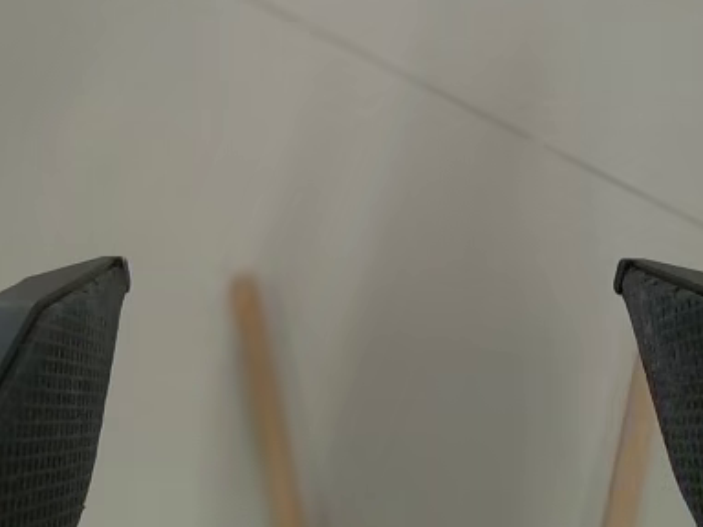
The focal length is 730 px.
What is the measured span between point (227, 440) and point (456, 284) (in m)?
0.09

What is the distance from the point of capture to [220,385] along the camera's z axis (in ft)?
0.68

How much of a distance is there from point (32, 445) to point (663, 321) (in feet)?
0.25

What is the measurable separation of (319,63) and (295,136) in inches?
1.44

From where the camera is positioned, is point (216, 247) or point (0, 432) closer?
point (0, 432)

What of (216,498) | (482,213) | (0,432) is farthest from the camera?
(482,213)

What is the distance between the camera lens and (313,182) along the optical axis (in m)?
0.25

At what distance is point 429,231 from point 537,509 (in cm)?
9.3

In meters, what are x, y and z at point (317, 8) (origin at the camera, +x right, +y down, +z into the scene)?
(-0.013, -0.101, 0.282)

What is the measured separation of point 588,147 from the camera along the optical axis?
286 millimetres

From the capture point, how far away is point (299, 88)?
262 millimetres

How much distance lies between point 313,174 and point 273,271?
41mm

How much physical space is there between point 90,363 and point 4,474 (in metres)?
0.03

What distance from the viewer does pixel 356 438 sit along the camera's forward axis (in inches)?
8.32

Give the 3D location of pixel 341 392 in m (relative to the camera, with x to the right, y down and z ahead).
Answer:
(-0.003, 0.038, 0.216)

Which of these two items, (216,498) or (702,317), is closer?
(702,317)

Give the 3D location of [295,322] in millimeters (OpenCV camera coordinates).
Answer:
(-17, 18, 221)

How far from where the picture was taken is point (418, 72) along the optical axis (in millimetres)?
280

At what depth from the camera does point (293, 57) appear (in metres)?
0.27

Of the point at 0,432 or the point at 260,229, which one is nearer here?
the point at 0,432

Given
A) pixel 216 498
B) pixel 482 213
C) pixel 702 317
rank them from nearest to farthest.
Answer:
pixel 702 317, pixel 216 498, pixel 482 213

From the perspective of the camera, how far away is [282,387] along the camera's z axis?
211mm

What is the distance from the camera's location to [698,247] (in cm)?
27.8
